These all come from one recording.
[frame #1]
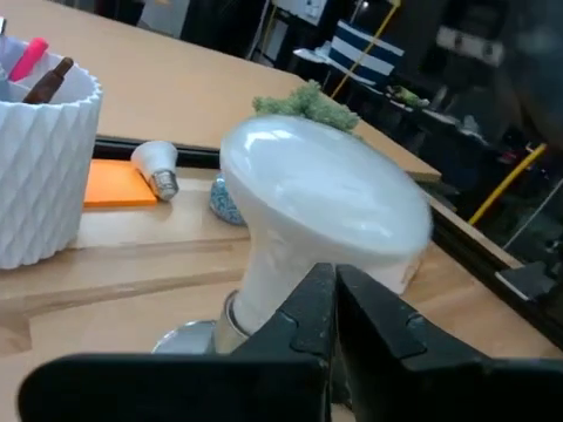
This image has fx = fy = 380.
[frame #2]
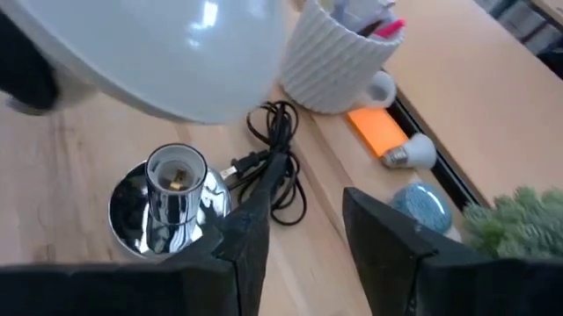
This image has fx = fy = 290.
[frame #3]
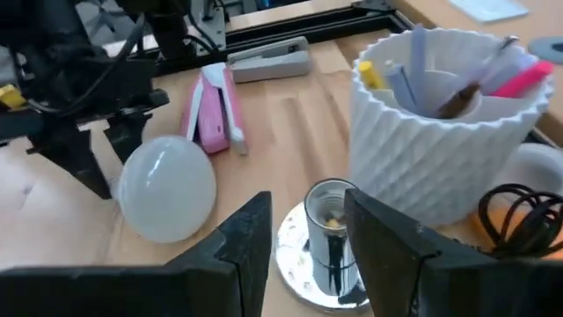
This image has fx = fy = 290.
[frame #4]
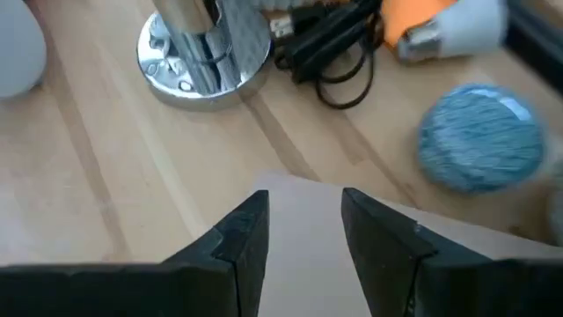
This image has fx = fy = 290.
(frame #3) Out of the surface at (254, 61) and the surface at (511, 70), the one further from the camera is the surface at (254, 61).
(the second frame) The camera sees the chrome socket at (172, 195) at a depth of 193 millimeters.
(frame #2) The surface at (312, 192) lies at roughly 315 millimeters from the camera.
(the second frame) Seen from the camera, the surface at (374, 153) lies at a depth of 379 millimeters.
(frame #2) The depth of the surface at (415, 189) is 317 millimeters.
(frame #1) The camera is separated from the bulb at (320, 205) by 130 millimeters.
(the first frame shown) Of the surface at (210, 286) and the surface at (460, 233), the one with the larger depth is the surface at (460, 233).
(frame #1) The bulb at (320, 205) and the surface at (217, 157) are 399 millimeters apart.
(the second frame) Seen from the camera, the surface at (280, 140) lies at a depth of 300 millimeters.
